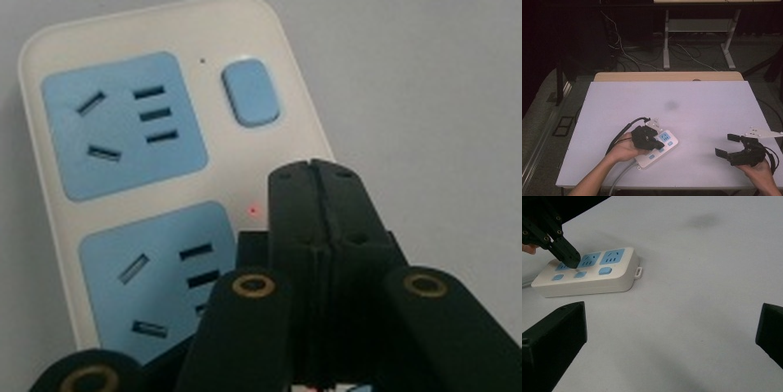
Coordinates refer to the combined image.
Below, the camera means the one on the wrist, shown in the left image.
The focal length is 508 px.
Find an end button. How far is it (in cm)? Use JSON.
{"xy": [250, 92], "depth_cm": 13.2}
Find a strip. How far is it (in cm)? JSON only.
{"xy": [120, 125], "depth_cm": 12.4}
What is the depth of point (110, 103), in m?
0.125
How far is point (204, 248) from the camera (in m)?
0.117
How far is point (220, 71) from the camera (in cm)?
13.3
